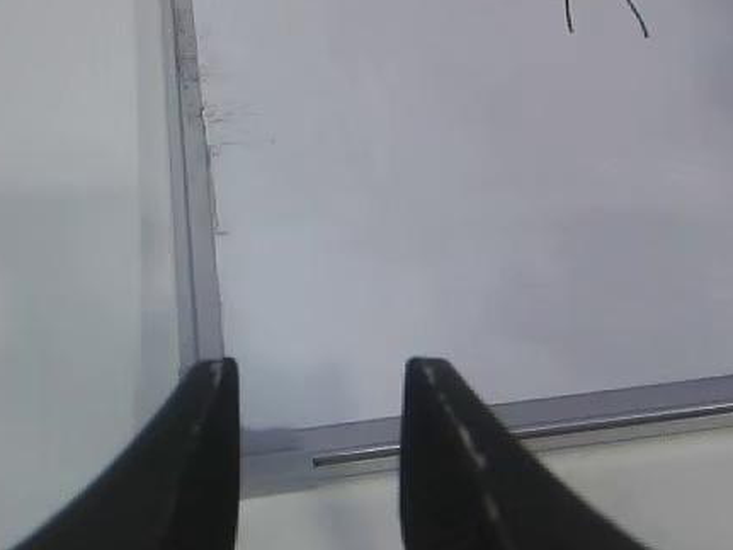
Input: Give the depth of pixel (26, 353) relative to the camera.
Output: Depth: 344mm.
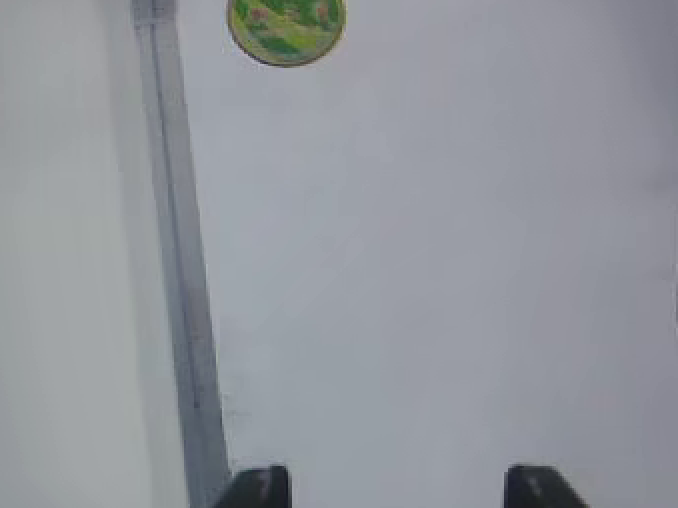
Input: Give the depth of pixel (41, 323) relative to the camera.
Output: Depth: 431mm.
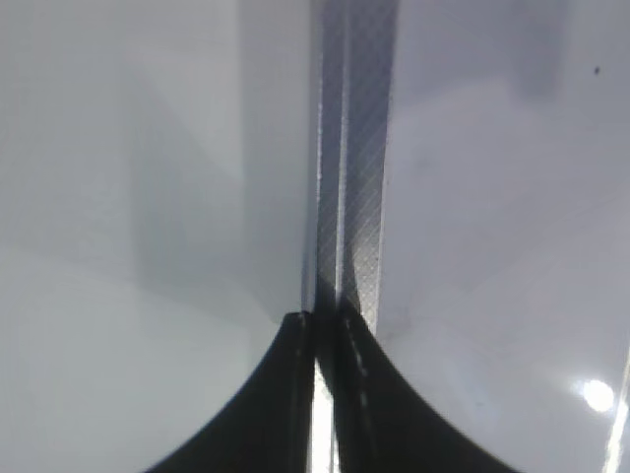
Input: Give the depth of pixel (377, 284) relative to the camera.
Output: Depth: 126mm.
